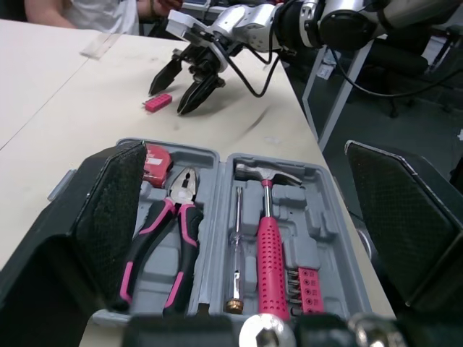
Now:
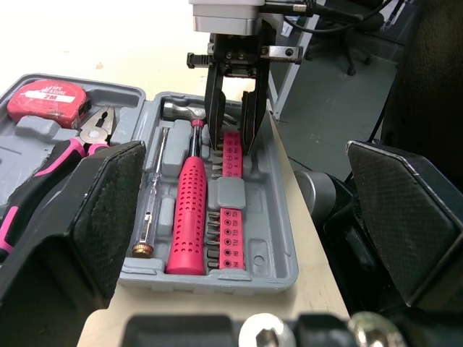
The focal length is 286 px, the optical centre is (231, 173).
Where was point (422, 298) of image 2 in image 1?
on the gripper
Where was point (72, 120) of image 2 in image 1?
[162, 181]
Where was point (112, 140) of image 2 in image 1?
[197, 200]
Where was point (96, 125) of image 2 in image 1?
[182, 186]
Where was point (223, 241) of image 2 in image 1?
[305, 301]
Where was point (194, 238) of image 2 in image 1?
[279, 297]
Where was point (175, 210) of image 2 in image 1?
[258, 267]
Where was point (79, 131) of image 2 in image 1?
[168, 191]
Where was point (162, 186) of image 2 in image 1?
[242, 244]
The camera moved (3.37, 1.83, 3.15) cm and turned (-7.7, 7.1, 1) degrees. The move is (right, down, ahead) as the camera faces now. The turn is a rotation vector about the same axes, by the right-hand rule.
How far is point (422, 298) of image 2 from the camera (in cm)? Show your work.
Same point in image 1: it moves with the camera, so can't triangulate
Depth: about 6.4 cm
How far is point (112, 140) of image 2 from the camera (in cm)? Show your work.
Same point in image 1: (197, 200)
Lens distortion: small
With the camera's turn undone = (197, 200) rotated by (7.7, -7.1, -1) degrees = (161, 163)
Shift in x = 161 - 112 = 49 px
Pixels from centre = 161 - 231 = -70 px
Depth = (focal length * move right - pixels from centre * move ahead) / shift = (286 * 3.37 - (-70) * 3.15) / 49 = (963.82 - (-220.5)) / 49 = 1184.32 / 49 = 24.2 cm
